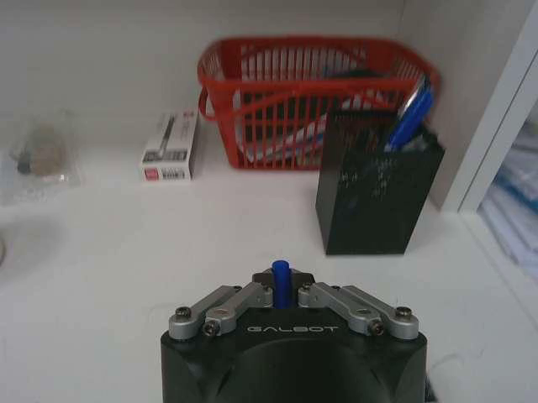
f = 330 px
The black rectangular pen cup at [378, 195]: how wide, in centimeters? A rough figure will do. 9 cm.
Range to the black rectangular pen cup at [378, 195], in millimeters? 252 mm.
